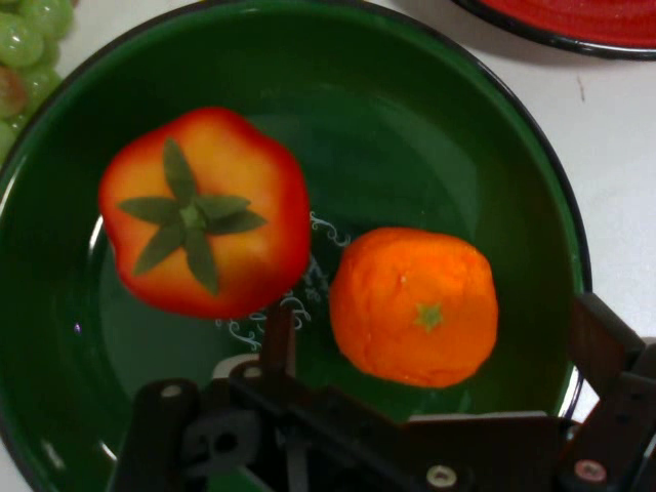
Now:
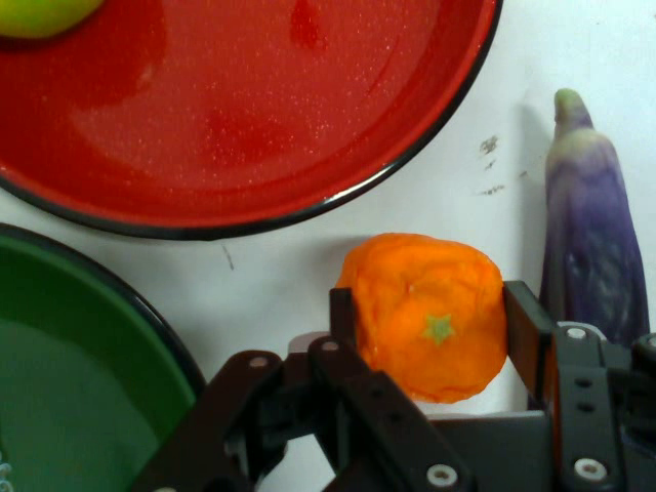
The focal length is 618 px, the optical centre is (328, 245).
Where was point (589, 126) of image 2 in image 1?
out of view
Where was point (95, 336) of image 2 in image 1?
[463, 138]
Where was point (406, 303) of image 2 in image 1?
moved
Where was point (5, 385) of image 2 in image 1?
[362, 171]
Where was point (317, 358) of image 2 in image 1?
on the gripper
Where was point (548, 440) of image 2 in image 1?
on the gripper
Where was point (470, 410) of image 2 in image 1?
out of view
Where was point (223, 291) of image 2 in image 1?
[571, 121]
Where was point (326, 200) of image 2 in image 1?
out of view
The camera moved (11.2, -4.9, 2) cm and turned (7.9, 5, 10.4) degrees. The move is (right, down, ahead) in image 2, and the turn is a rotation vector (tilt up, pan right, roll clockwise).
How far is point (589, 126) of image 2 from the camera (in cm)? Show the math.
In image 1: out of view, so can't triangulate
Estimated depth ≈ 23.8 cm
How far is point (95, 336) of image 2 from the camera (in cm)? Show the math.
In image 1: (463, 138)
Lens distortion: small
With the camera's turn undone = (463, 138) rotated by (-7.9, -5, -10.4) degrees = (393, 208)
Disparity in x = 393 - 95 = 298 px
Pixels from centre = 393 - 328 = 65 px
Depth = (focal length × move right - pixels from centre × move ahead) / disparity = (618 × 11.2 - 65 × 2) / 298 = (6921.6 - 130) / 298 = 6791.6 / 298 = 22.8 cm
